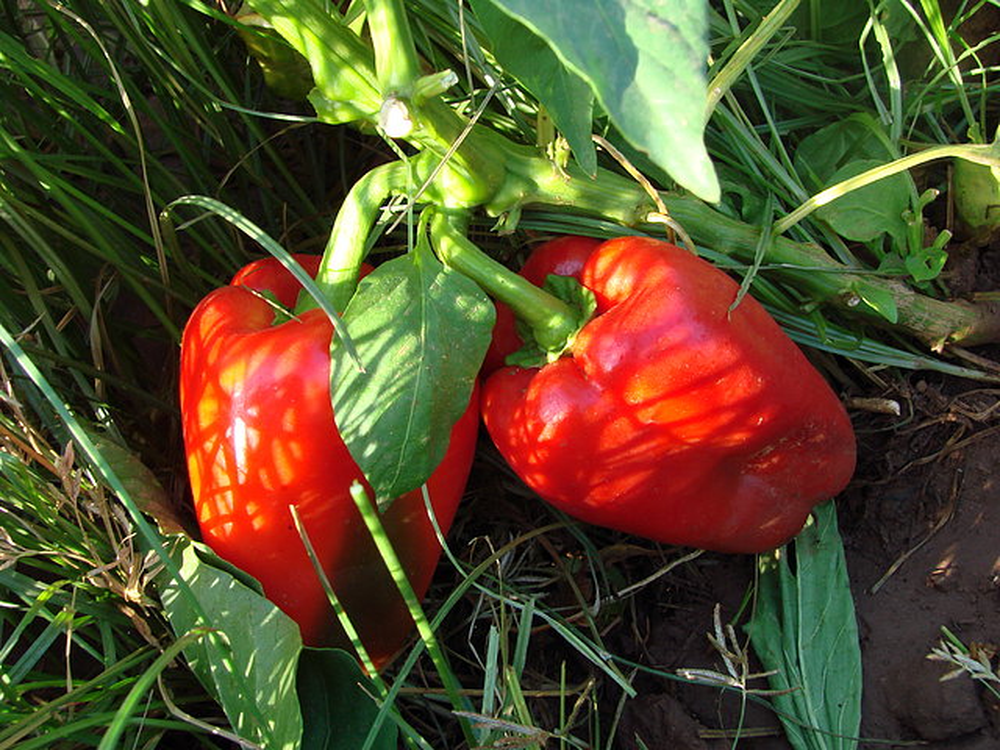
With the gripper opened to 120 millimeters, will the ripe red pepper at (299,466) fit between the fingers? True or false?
true

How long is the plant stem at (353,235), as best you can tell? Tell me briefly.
From one end to the other, the plant stem at (353,235) is roughly 48 millimeters.

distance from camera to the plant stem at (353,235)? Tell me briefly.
The plant stem at (353,235) is at a depth of 440 millimeters.

